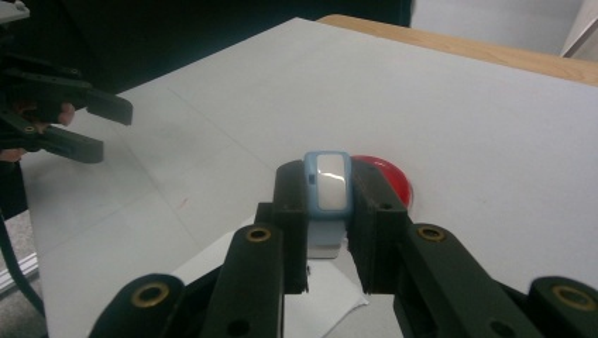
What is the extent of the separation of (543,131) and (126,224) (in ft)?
1.25

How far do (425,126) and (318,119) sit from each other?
0.365ft

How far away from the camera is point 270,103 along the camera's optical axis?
0.38 metres

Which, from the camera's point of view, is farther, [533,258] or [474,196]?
[474,196]

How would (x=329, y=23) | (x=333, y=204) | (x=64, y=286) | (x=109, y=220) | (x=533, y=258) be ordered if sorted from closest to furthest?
(x=333, y=204), (x=533, y=258), (x=64, y=286), (x=109, y=220), (x=329, y=23)

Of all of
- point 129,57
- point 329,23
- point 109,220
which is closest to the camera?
point 109,220

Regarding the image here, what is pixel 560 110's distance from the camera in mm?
292

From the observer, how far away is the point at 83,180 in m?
0.32

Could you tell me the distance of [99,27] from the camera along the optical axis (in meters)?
0.83

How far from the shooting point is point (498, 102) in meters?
0.32

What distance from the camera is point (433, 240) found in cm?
6.9

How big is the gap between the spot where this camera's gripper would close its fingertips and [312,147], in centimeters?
19.6

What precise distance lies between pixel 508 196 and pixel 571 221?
0.04 m

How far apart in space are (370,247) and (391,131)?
248mm

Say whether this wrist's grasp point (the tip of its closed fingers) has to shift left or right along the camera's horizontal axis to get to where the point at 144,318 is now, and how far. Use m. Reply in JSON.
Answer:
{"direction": "left", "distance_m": 0.035}

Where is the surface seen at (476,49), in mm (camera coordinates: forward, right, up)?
(441, 257, 172)

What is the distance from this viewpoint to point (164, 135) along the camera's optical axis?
0.36 m

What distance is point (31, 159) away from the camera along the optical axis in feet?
1.20

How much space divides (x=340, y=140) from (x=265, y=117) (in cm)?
9.9

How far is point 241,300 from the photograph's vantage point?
5.2 cm

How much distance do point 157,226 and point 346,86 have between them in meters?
0.26

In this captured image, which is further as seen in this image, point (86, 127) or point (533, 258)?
point (86, 127)

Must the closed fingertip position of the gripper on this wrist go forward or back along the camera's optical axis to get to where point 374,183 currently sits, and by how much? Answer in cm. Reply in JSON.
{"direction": "back", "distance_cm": 2.5}

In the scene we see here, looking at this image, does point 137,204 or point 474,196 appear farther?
point 137,204

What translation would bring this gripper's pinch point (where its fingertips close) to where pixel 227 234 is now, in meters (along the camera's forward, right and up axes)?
(0.131, -0.065, -0.046)

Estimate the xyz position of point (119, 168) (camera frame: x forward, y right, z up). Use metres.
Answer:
(0.328, -0.193, 0.000)

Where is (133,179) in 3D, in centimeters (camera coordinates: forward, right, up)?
(31.0, -16.8, -1.1)
